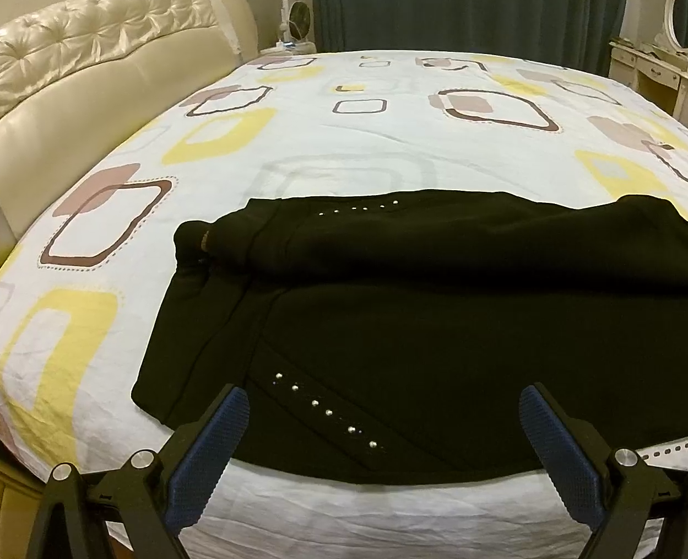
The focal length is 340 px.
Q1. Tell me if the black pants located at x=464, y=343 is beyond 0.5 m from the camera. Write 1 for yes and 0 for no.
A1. 0

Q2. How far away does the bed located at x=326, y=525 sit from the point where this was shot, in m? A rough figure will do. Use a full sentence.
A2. Judging by eye, the bed located at x=326, y=525 is 0.16 m from the camera.

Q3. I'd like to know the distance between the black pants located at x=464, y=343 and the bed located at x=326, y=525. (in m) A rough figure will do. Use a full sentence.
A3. The segment joining the black pants located at x=464, y=343 and the bed located at x=326, y=525 has a length of 0.15 m.

